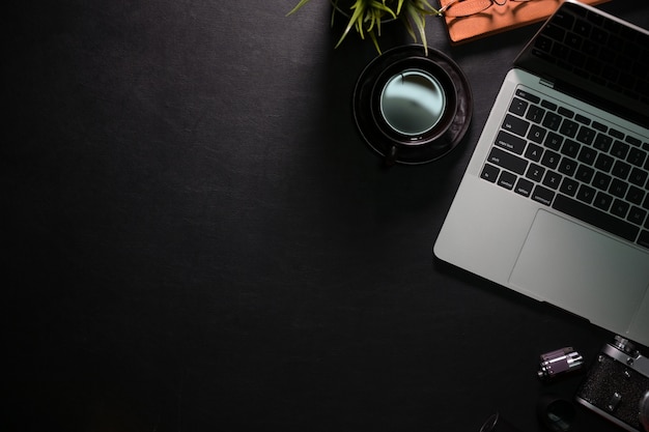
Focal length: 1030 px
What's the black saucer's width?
Close to 0.132 metres.
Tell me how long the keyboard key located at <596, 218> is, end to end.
I'd put the keyboard key located at <596, 218> at 0.095 metres.
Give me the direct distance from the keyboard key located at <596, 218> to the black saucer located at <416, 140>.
Looks like 0.213 metres.
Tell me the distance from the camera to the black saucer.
Looks like 1.068 metres.
